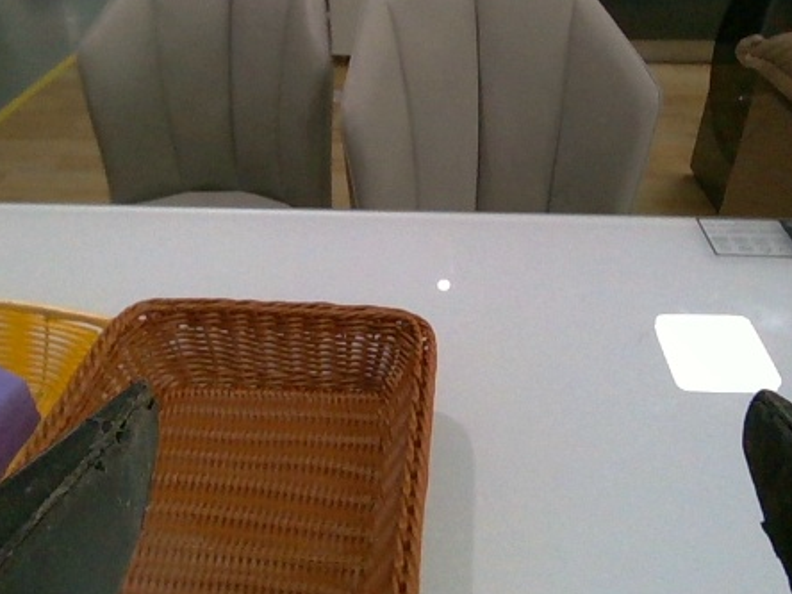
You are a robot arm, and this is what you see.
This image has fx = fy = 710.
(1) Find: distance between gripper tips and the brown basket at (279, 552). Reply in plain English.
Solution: Straight-line range from the fingertips to the brown basket at (279, 552): 378 millimeters.
